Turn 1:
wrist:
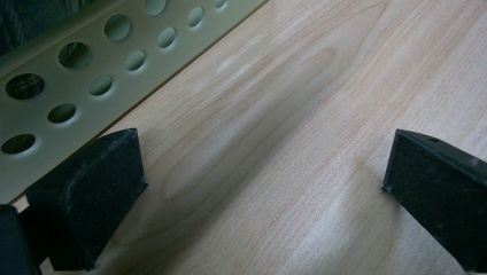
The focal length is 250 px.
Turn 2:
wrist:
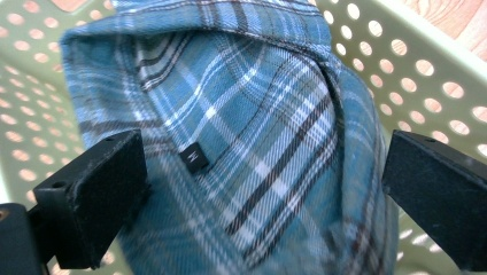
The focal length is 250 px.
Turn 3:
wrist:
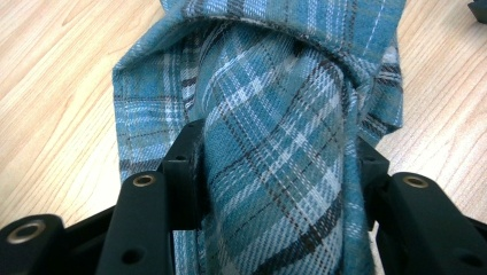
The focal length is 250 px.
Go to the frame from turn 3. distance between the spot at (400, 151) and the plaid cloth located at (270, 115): 11 centimeters
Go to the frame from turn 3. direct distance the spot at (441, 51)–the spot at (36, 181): 30 centimeters
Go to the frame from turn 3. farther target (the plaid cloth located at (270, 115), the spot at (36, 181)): the spot at (36, 181)
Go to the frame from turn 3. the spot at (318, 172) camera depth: 7 centimeters
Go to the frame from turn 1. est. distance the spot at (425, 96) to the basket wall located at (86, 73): 14 centimeters
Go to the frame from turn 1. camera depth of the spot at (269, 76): 12 centimeters
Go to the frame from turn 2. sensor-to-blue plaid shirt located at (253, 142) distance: 11 centimeters
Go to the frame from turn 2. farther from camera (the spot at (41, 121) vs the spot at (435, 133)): the spot at (41, 121)
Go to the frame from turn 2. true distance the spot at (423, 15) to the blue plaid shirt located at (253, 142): 19 centimeters
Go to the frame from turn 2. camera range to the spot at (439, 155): 7 centimeters
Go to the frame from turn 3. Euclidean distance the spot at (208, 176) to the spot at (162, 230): 3 centimeters
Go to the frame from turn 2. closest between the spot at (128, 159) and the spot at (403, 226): the spot at (128, 159)
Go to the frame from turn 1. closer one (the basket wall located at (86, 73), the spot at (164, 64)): the basket wall located at (86, 73)
